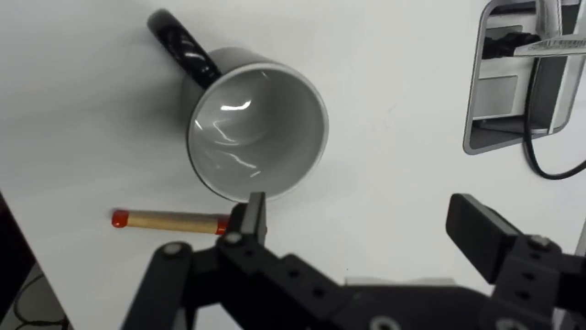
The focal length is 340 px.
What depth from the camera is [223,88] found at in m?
0.266

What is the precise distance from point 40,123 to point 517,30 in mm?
435

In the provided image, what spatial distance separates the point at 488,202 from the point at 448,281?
0.406 feet

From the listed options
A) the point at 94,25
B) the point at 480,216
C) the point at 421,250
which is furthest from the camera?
the point at 421,250

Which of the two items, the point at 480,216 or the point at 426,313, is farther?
the point at 480,216

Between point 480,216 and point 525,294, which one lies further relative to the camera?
point 480,216

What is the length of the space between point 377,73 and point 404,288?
0.249 metres

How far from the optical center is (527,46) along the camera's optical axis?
31.6 cm

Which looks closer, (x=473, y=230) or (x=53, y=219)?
(x=473, y=230)

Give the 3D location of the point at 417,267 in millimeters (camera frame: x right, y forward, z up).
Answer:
(158, 435, -132)

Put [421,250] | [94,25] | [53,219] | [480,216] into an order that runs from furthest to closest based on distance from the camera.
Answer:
1. [421,250]
2. [53,219]
3. [94,25]
4. [480,216]

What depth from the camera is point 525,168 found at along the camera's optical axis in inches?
17.09

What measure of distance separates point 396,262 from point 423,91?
0.211 meters

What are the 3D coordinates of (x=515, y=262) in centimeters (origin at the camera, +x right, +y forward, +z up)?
(6.4, 9.8, -2.8)

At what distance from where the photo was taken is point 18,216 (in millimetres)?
252

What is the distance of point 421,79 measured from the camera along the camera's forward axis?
1.080ft

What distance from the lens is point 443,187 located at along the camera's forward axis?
1.299 ft

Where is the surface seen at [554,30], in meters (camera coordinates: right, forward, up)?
(0.227, 0.295, 0.119)

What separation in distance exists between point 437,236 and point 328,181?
18.7cm

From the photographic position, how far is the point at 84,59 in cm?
22.9

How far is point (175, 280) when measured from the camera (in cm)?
9.4

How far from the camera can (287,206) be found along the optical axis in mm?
333
